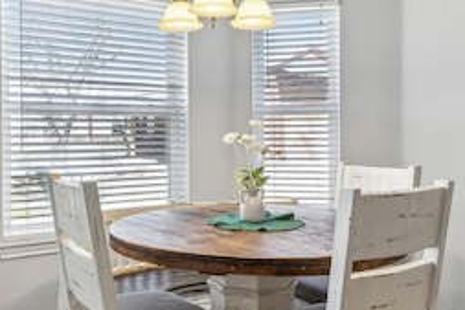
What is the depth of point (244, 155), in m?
2.250
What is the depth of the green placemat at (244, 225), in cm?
217.4
